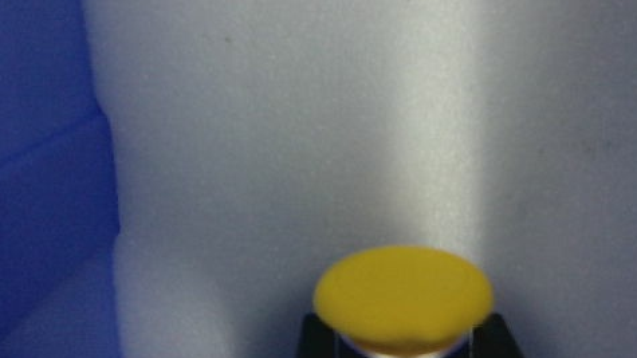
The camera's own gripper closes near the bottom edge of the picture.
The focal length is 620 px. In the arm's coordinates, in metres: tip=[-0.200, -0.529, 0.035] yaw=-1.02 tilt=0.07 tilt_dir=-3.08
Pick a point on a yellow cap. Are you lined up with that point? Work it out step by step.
Yellow cap: at (400, 299)
Spot straight below the gripper: (401, 337)
Gap right in the picture: about -0.001 m
Gap up in the picture: about 0.022 m
Picture right, in the arm's axes = (cos(yaw), sin(yaw)) = (cos(-1.02), sin(-1.02)) = (0.523, -0.852)
Picture up, in the arm's axes = (-sin(yaw), cos(yaw)) = (0.852, 0.523)
Move = gap right * picture right + gap up * picture up = -0.001 * (0.523, -0.852) + 0.022 * (0.852, 0.523) = (0.018, 0.012) m
Goal = tip + move = (-0.200, -0.529) + (0.018, 0.012) = (-0.182, -0.517) m
Length of the move = sqrt(0.018^2 + 0.012^2) = 0.022 m
Lined up (within 0.02 m)? 0.022 >= 0.02, so no
